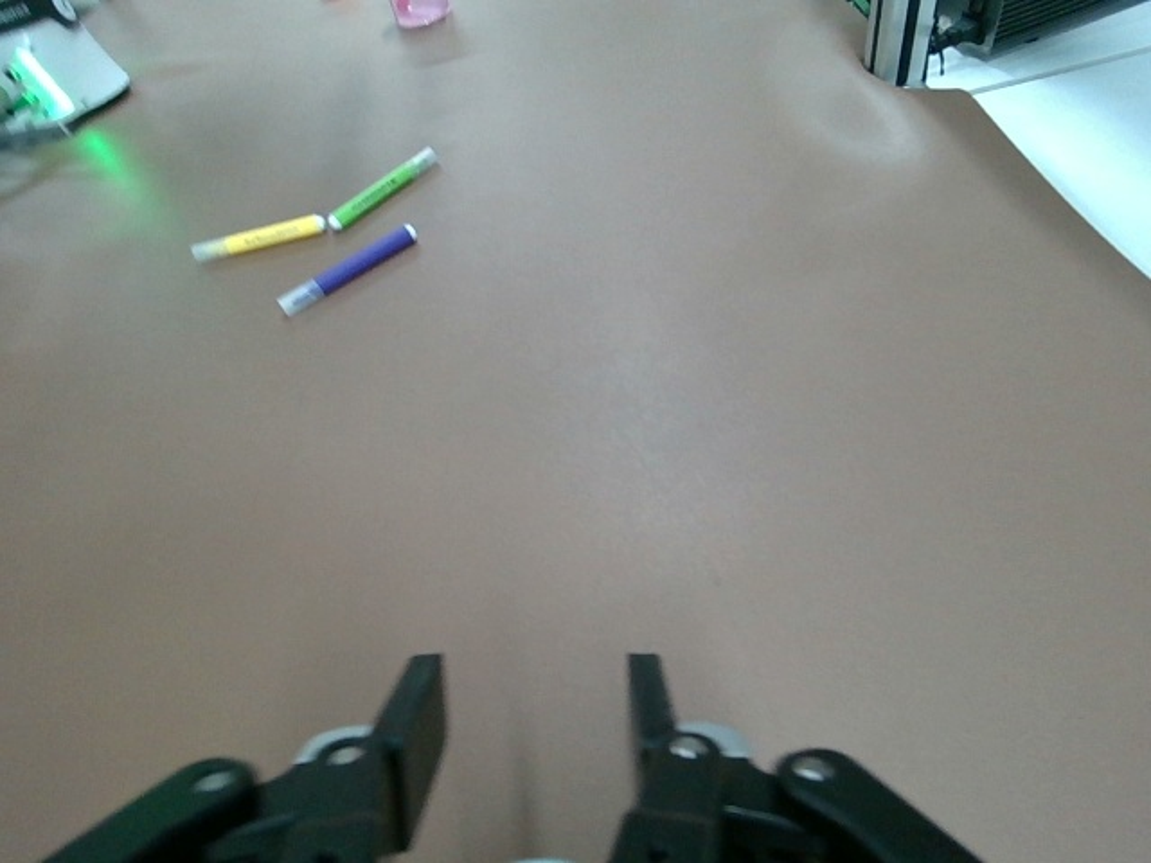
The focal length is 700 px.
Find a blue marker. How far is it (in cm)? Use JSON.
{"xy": [401, 238], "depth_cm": 60.5}
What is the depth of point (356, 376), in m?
0.51
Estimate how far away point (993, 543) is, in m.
0.34
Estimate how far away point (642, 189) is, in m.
0.60
